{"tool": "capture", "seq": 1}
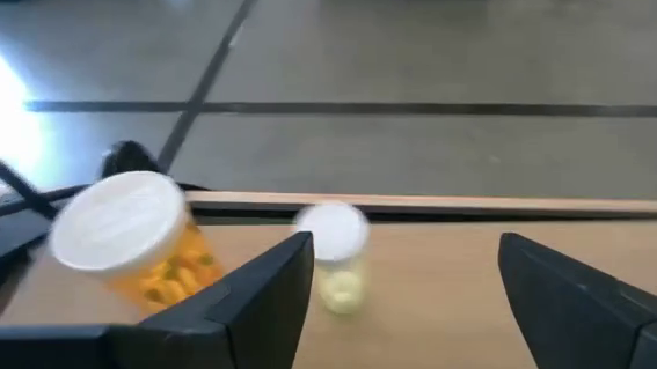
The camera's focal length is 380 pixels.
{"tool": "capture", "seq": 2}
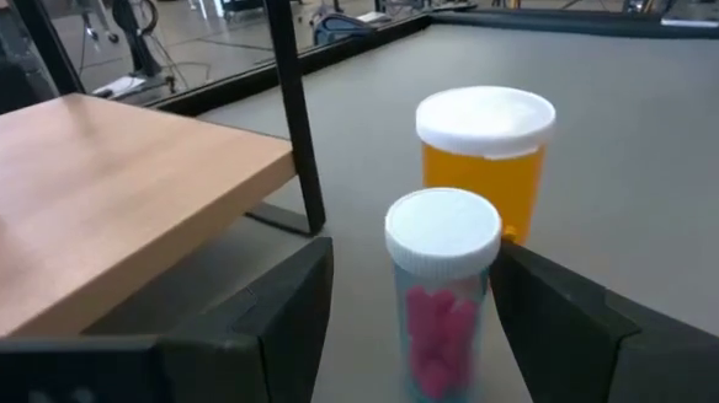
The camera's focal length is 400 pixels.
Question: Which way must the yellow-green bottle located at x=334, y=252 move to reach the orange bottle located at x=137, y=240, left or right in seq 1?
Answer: left

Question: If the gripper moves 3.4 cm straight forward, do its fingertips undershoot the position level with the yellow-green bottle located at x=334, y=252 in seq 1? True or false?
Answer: false

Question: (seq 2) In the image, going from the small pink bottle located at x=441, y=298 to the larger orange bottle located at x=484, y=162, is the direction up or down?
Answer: up

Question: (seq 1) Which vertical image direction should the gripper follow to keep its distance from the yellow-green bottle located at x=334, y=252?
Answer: up

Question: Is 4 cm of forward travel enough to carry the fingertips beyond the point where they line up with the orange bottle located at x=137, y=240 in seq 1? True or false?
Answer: true

